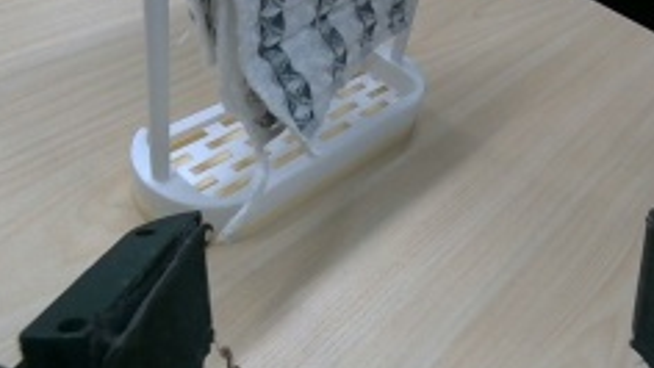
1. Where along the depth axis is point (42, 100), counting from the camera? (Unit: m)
0.308 m
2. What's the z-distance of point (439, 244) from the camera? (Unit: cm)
28.0 cm
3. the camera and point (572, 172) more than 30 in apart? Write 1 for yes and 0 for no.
0
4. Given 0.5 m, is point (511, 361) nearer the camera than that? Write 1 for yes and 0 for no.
1
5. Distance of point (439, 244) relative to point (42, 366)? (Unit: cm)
23.2 cm
